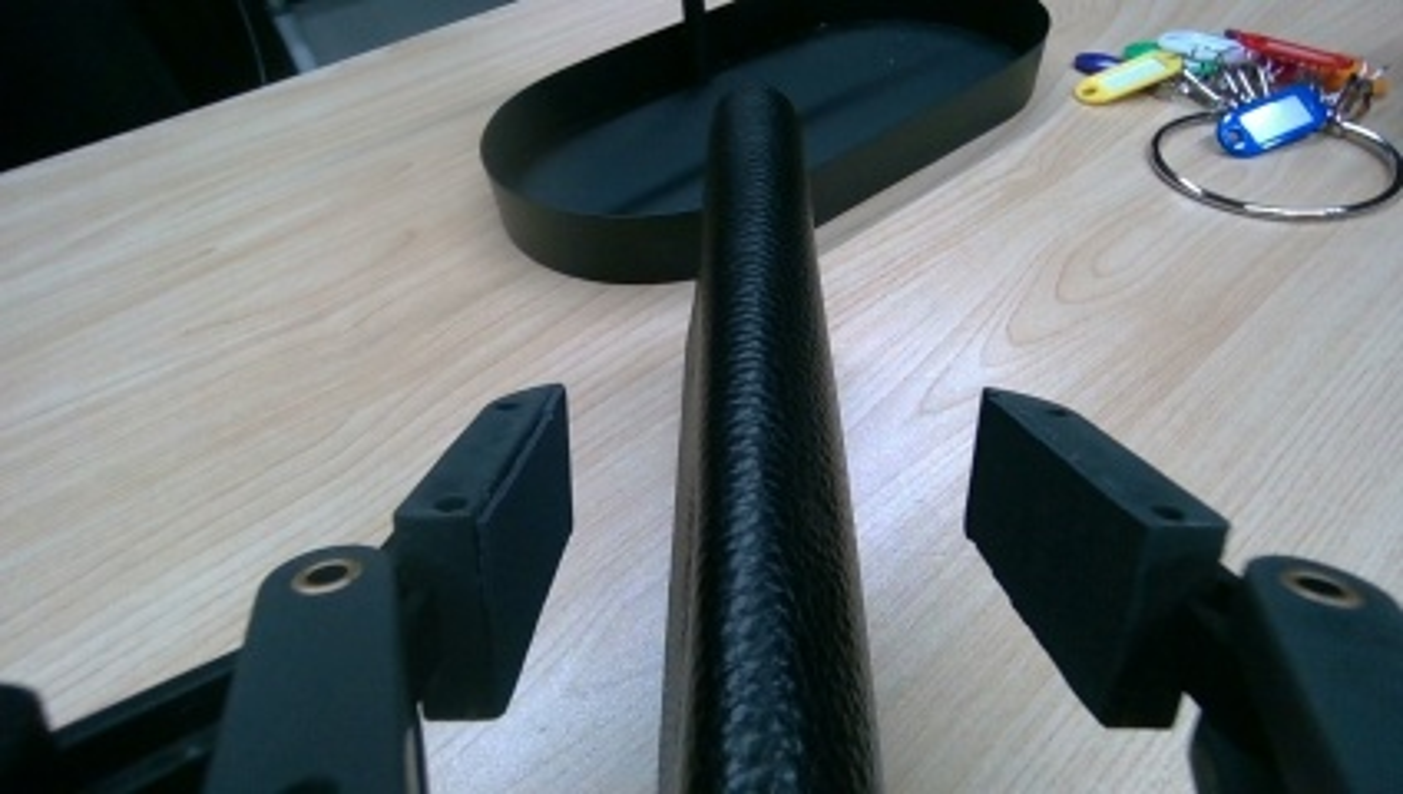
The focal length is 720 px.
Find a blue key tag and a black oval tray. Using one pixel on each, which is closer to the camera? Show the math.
Blue key tag: at (1268, 124), depth: about 29.8 cm
Black oval tray: at (905, 74), depth: about 38.0 cm
Comparison: 29.8 < 38.0
Closer: blue key tag
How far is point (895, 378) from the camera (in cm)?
23.1
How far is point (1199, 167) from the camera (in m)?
0.297
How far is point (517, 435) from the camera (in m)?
0.086
